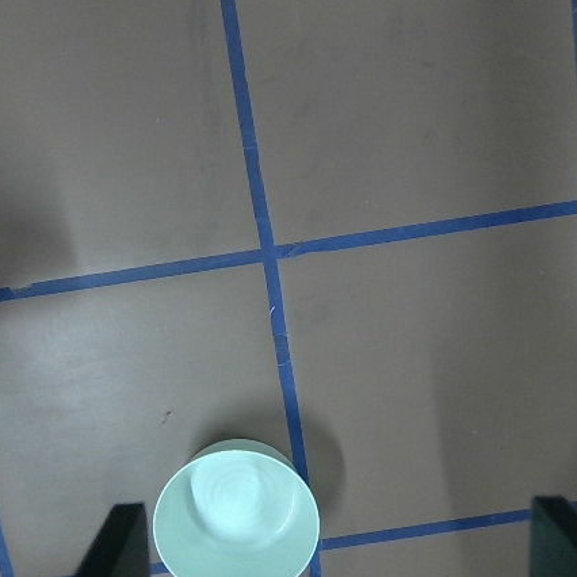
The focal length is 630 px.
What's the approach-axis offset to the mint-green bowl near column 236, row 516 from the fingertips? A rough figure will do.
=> 32 cm
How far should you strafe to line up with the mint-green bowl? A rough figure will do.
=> 6 cm left
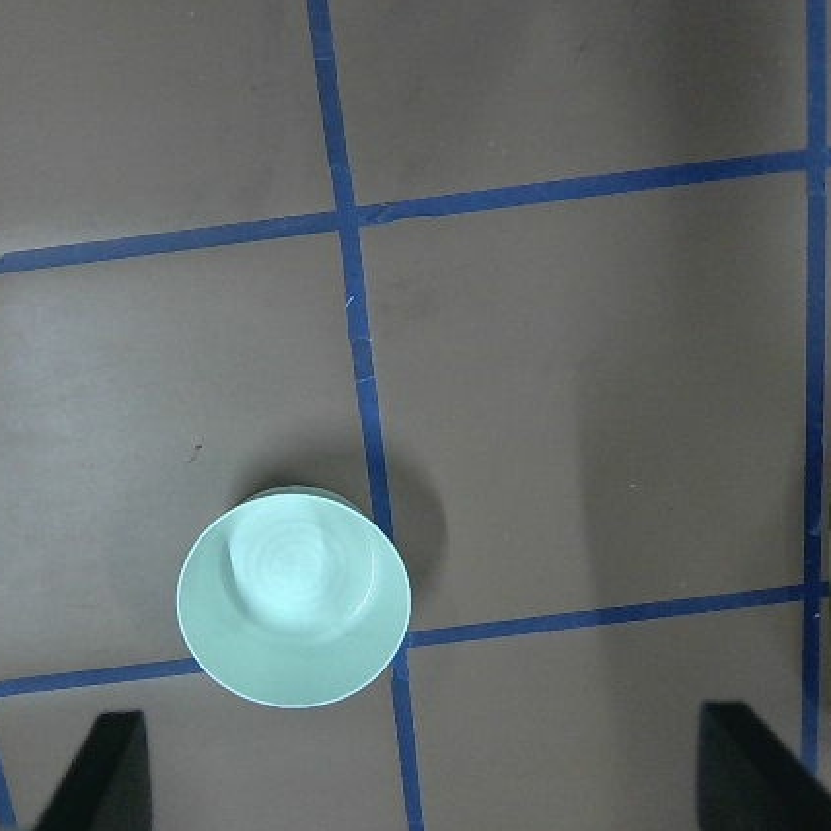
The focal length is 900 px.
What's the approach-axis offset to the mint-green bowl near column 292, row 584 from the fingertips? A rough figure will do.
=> 34 cm
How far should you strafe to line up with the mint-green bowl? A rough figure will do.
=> 5 cm left
